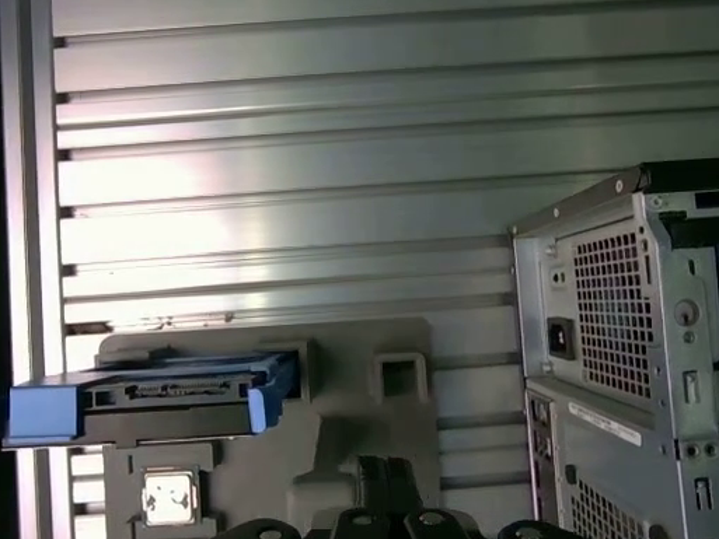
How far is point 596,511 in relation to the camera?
26.7 centimetres

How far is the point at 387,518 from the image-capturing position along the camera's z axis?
0.11 metres

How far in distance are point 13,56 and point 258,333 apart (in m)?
0.26

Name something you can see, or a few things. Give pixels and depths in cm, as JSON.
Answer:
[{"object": "disk", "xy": [167, 403], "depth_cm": 21.3}, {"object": "grey holder block", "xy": [363, 419], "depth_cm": 36.3}]

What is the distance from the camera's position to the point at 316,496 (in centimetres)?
22.2

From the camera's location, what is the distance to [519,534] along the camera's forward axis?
109 mm

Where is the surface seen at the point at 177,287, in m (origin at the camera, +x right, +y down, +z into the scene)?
(-0.123, 0.012, 0.370)

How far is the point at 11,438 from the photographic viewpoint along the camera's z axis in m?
0.21

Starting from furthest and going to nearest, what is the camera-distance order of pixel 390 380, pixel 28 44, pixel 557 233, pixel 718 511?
pixel 28 44, pixel 390 380, pixel 557 233, pixel 718 511

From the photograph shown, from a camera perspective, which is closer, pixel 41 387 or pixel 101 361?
pixel 41 387

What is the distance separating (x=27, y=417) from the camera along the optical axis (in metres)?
0.21

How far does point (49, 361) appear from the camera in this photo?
0.36 m

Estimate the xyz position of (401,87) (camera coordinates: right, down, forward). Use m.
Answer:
(0.029, -0.125, 0.381)

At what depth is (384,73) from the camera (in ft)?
1.25

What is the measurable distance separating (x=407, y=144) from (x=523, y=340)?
0.15 meters

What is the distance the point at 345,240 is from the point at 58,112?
0.22 meters

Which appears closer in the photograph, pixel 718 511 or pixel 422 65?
pixel 718 511

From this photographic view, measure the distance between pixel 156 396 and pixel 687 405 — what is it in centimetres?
19.8
